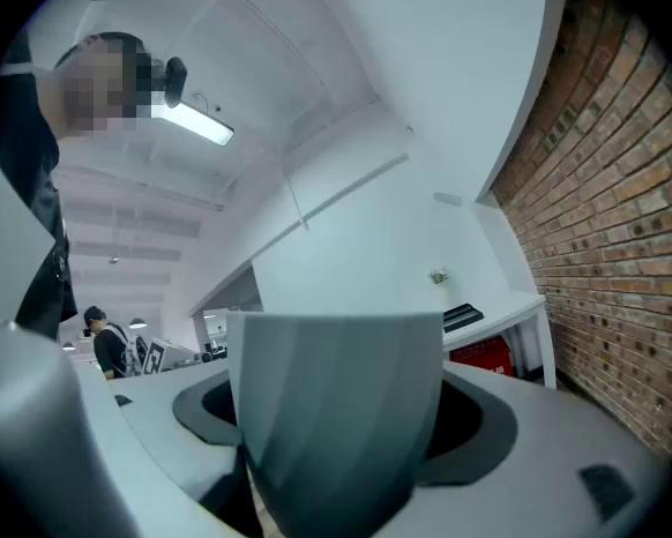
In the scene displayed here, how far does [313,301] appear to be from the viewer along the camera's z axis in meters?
1.814

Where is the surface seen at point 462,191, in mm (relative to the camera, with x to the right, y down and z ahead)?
(926, -570, 1043)

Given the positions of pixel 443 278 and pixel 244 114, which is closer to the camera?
pixel 443 278

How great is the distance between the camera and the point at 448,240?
4.024 feet

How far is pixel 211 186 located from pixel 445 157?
10.422 ft

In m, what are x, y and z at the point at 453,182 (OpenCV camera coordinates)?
(0.876, -0.643, 1.075)

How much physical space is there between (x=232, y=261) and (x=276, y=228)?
3.491 feet

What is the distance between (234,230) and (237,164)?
1.007 metres

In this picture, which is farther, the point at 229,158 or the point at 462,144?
the point at 229,158

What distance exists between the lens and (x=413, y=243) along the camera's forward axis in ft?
4.465

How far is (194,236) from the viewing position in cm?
326.5

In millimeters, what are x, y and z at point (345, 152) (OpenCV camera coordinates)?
(100, -1224, 1631)

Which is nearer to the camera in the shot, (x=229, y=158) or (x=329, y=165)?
(x=329, y=165)

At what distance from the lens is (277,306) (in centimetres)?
207.1

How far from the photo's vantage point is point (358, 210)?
1.608 m

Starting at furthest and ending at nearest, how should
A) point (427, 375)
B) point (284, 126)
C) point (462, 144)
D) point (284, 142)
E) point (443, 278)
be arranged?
point (284, 142), point (284, 126), point (443, 278), point (462, 144), point (427, 375)

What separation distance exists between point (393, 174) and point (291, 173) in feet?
4.074

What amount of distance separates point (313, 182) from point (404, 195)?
99.7 cm

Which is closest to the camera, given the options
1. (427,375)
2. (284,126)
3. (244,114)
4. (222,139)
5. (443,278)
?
(427,375)

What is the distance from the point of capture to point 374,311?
150.1 centimetres

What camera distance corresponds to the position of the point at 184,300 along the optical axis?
3686 mm

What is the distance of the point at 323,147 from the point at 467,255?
184.6 cm

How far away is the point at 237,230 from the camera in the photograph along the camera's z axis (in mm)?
2466
